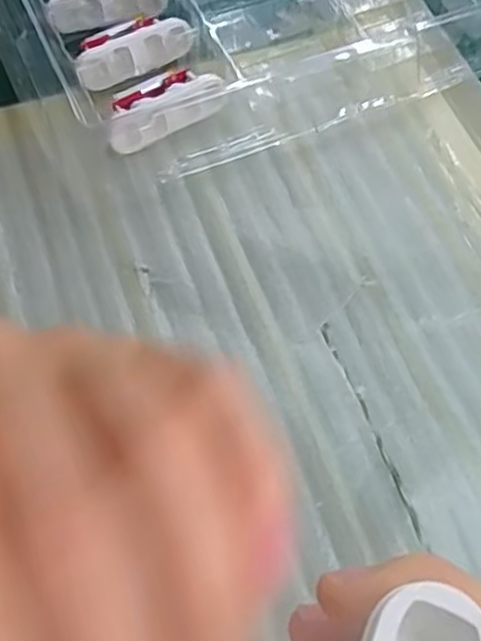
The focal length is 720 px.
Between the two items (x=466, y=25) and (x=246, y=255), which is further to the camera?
(x=466, y=25)

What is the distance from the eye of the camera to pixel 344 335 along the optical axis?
0.311 m

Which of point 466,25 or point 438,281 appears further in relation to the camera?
point 466,25

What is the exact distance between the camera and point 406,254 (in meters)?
0.326

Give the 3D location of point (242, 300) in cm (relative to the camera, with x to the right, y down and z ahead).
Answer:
(0.2, -1.0, 31.9)

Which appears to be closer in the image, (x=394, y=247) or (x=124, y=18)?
(x=394, y=247)

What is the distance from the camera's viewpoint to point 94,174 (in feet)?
1.106

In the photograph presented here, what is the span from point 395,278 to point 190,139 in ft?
0.410

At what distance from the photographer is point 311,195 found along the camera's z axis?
34.4 cm

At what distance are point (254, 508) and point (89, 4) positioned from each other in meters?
0.337

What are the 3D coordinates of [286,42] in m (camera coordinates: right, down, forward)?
(0.026, -0.158, 0.391)

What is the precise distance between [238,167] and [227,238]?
0.039 meters

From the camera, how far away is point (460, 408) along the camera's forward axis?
0.973 feet

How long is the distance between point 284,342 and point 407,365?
5.3 cm

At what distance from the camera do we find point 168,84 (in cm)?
35.4

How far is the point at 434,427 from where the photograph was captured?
29.1 centimetres

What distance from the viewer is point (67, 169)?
1.094ft

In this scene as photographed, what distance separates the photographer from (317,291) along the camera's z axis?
1.051 feet

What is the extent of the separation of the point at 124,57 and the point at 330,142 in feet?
0.372

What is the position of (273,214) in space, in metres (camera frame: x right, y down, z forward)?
(0.016, -0.051, 0.337)

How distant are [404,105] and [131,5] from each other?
0.157 metres
